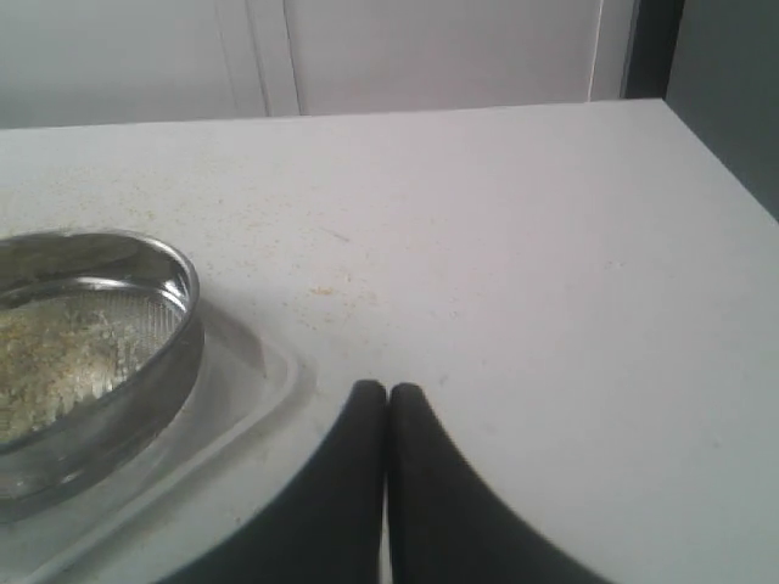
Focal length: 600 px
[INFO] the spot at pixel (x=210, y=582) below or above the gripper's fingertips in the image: below
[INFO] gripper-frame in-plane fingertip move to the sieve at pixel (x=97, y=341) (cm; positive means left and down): 17.3, 9.9
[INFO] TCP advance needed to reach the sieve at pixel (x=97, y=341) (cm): 22.9
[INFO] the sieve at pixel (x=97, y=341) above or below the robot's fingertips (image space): above
